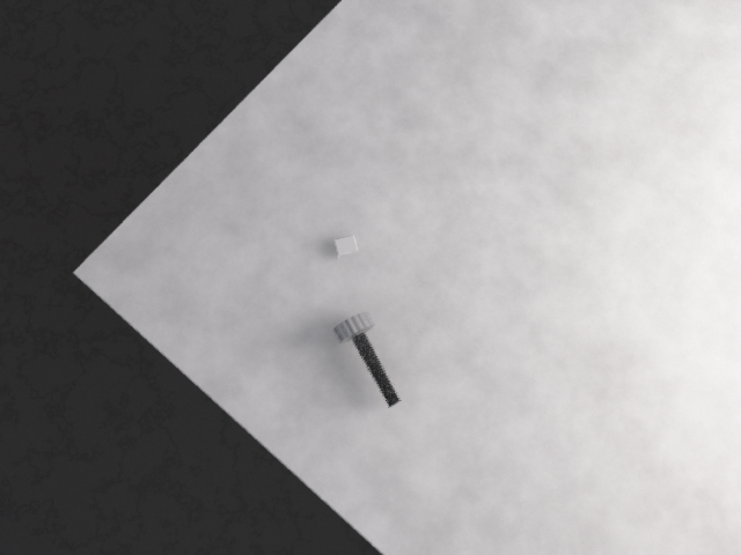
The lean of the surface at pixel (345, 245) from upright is 89 degrees.
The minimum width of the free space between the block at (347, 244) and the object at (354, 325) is 80 mm.
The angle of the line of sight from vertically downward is 13 degrees.
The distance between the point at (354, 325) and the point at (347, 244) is 113 mm.
